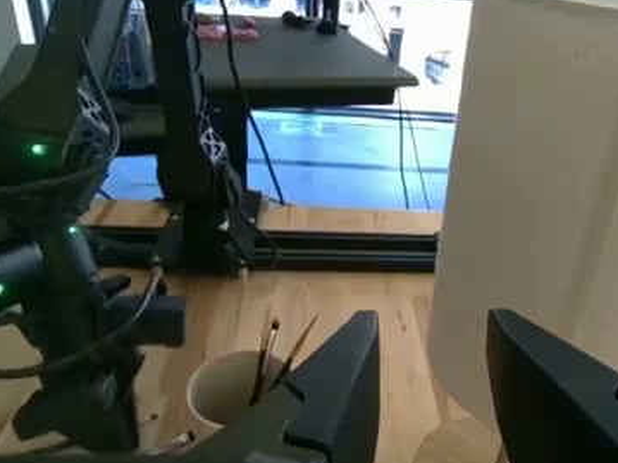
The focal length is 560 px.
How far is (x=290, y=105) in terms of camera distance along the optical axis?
1077mm

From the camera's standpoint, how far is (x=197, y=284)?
727 mm

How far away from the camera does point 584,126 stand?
0.708 ft

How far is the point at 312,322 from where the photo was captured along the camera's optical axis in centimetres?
65.4

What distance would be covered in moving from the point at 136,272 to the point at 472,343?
53.6 centimetres

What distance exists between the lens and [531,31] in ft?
0.714

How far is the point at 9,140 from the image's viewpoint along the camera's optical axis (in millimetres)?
409

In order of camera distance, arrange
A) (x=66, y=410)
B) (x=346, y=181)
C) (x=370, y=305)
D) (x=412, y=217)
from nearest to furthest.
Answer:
(x=66, y=410), (x=370, y=305), (x=412, y=217), (x=346, y=181)

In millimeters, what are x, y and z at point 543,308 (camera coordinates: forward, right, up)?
(265, 117, -39)

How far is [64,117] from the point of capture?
413mm

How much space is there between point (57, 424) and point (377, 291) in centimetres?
42.3

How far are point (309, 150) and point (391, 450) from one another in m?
2.858

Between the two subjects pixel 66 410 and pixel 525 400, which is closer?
pixel 525 400

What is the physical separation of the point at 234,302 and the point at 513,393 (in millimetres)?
627

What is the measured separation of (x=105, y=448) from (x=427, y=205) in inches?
96.18

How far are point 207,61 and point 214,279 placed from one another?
1.772 feet

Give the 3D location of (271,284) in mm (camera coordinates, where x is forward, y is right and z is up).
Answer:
(730, -46, -69)

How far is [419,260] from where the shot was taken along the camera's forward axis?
76.2cm

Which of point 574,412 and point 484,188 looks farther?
point 484,188

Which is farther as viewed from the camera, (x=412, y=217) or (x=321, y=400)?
(x=412, y=217)

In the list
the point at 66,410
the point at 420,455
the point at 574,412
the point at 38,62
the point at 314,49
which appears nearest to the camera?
the point at 574,412

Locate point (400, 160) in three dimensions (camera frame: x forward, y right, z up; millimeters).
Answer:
(3206, 538, 411)

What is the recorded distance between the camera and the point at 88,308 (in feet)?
1.422
